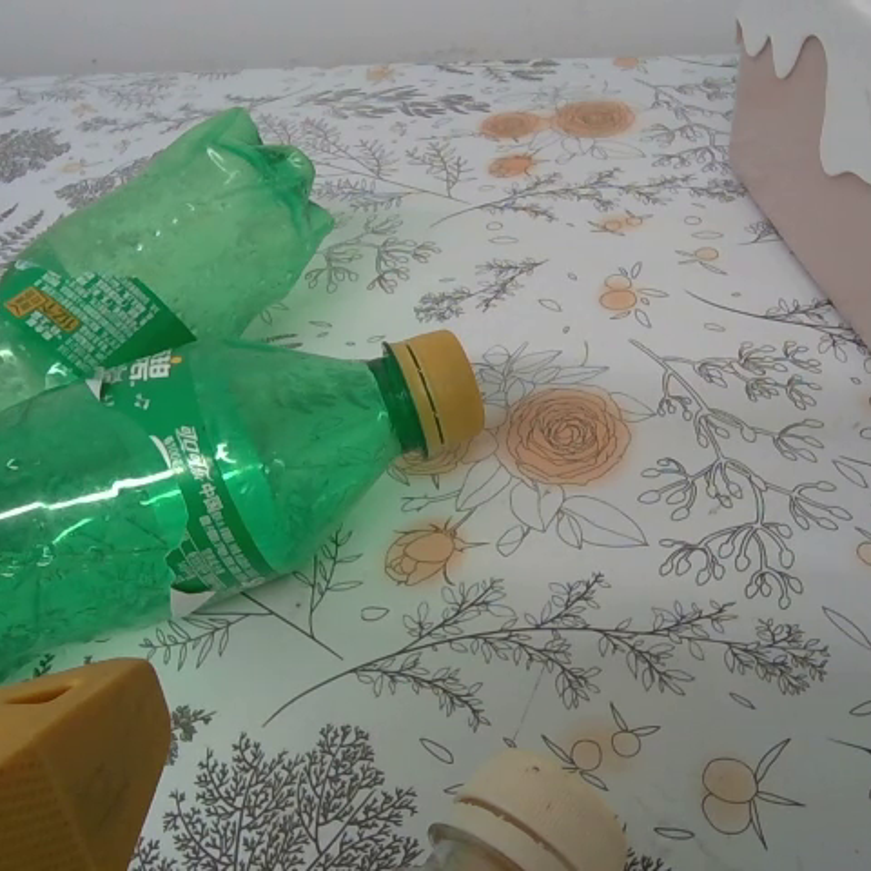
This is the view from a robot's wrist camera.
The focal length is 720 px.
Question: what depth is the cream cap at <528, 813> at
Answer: I'd estimate 4.7 inches.

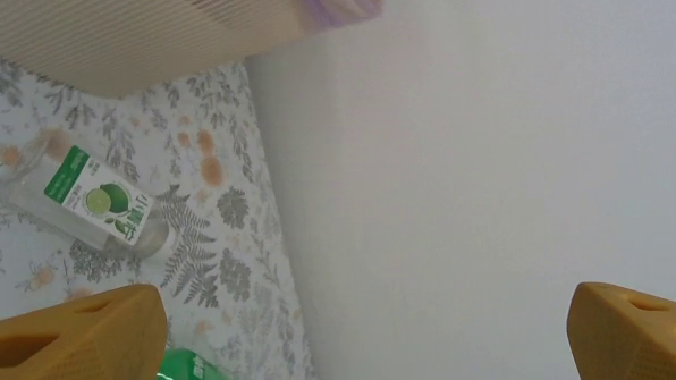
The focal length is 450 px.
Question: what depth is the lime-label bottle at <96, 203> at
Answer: I'd estimate 15.3 inches.

